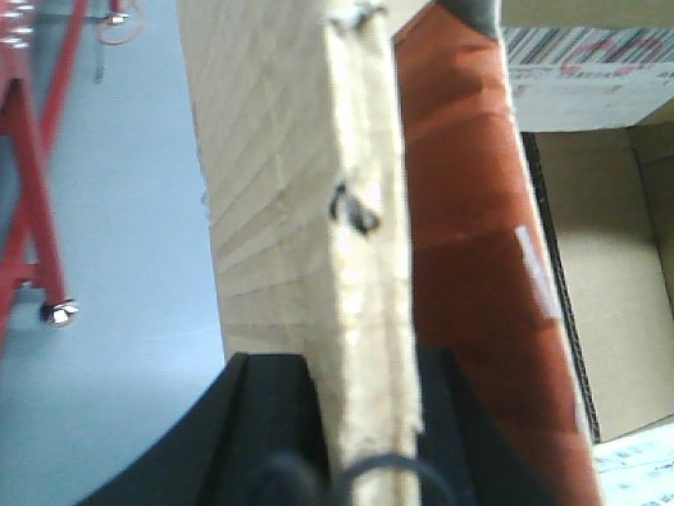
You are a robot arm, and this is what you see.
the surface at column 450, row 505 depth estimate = 7 centimeters
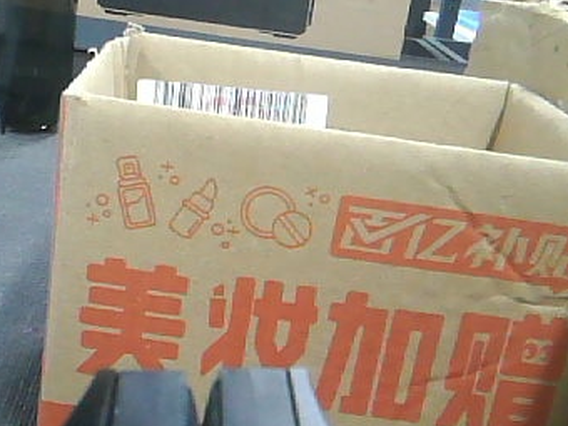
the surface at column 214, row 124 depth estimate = 29 centimeters
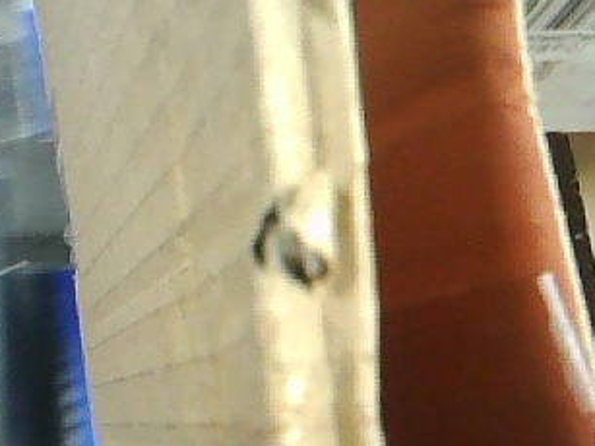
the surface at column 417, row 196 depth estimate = 15 centimeters
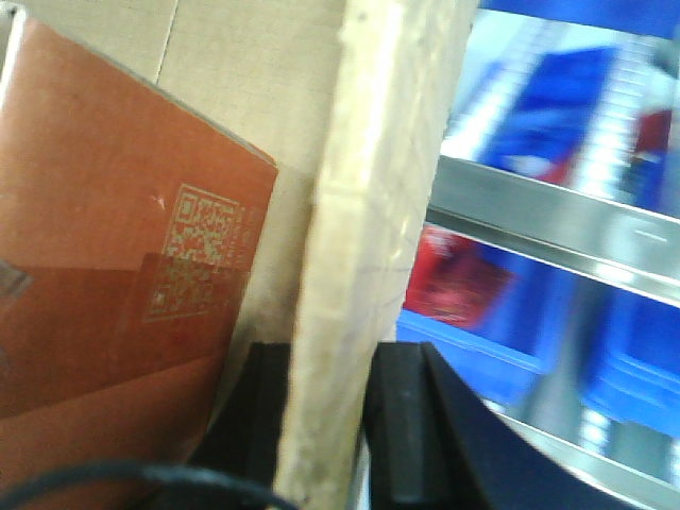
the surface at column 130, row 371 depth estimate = 13 centimeters
